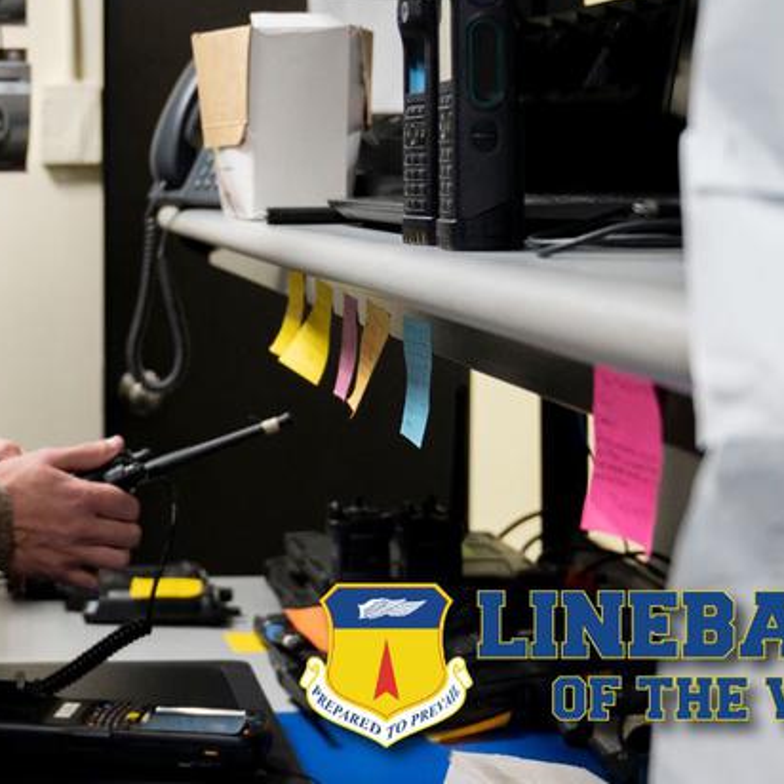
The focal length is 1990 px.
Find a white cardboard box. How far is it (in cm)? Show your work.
Location: (282, 109)
Edges: (261, 217), (297, 14)
Span in the image = sqrt((297 - 261)^2 + (217 - 14)^2) = 206 px
Real span: about 15.5 cm
Distance from the camera = focal length * real span / span in the image = 1990 * 15.5 / 206 = 149.7 cm
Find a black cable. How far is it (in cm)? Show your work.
Location: (124, 628)
Edges: (52, 695), (177, 493)
Span in the image = sqrt((177 - 52)^2 + (695 - 493)^2) = 238 px
Real span: about 17.0 cm
Distance from the camera = focal length * real span / span in the image = 1990 * 17.0 / 238 = 142.1 cm
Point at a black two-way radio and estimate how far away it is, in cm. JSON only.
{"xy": [419, 39], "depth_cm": 107.9}
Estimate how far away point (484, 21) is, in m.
1.030
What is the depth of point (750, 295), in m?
0.735
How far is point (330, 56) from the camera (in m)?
1.491
